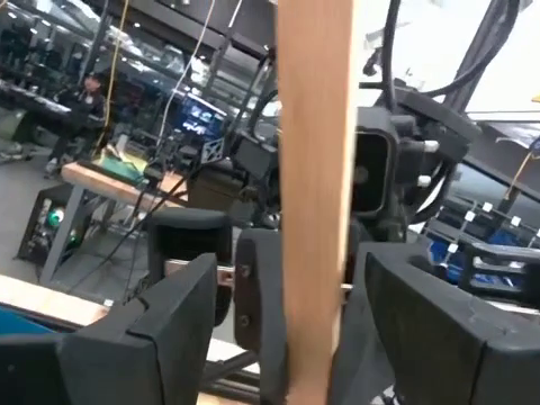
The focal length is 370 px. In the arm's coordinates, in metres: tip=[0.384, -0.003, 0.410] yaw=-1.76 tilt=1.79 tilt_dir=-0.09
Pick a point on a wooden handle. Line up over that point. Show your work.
Wooden handle: pixel (316, 282)
Spot straight below the gripper: (280, 304)
Error right in the picture ~ 0.006 m
Error up in the picture ~ -0.008 m (measured in the arm's xy plane; from this camera angle, the point appears above the landing spot)
Picture right, in the arm's axes = (cos(yaw), sin(yaw)) = (cos(-1.76), sin(-1.76)) = (-0.188, -0.982)
Picture up, in the arm's axes = (-sin(yaw), cos(yaw)) = (0.982, -0.188)
Move = error right * picture right + error up * picture up = 0.006 * (-0.188, -0.982) + (-0.008) * (0.982, -0.188) = (-0.009, -0.004) m
Target = tip + move = (0.384, -0.003) + (-0.009, -0.004) = (0.375, -0.007) m
Length of the move = sqrt((-0.009)**2 + (-0.004)**2) = 0.010 m
Lined up to begin with (within 0.02 m)? 0.010 < 0.02, so yes
